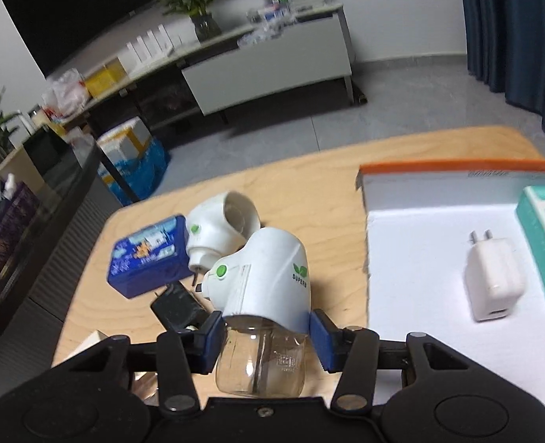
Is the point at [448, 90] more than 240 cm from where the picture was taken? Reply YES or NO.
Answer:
NO
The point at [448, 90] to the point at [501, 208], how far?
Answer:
Estimated: 125.3 cm.
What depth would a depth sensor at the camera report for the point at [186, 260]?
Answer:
About 25.2 cm from the camera.
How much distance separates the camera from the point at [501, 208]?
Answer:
The camera is 20.1 cm from the point at [501, 208].
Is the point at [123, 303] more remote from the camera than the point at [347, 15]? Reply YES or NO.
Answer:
NO
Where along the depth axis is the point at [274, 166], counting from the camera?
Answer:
Roughly 34.2 cm.
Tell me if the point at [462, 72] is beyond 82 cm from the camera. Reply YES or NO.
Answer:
YES
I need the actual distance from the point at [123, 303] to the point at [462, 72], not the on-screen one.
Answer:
They're about 176.9 cm apart.
